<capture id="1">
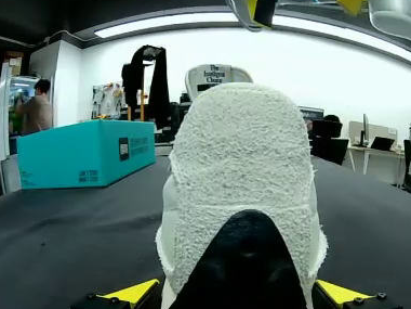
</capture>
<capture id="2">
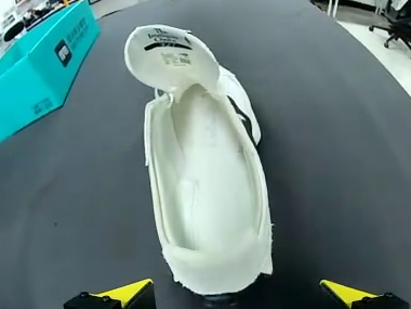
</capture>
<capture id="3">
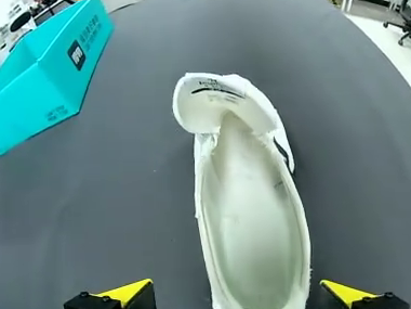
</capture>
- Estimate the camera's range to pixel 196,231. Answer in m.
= 0.24
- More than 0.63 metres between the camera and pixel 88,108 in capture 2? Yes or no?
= No.
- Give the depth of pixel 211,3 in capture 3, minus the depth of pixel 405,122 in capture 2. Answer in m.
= 0.29
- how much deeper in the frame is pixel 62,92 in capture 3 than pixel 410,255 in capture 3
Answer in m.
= 0.16
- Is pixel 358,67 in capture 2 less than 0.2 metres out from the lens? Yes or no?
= No.
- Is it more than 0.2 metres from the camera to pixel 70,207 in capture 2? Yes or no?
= Yes.
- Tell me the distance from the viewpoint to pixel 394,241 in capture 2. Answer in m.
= 0.17
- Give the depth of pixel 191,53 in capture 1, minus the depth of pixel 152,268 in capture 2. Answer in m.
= 2.97
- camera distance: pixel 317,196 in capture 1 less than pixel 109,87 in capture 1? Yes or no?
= Yes.
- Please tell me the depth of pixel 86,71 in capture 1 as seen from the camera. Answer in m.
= 3.41
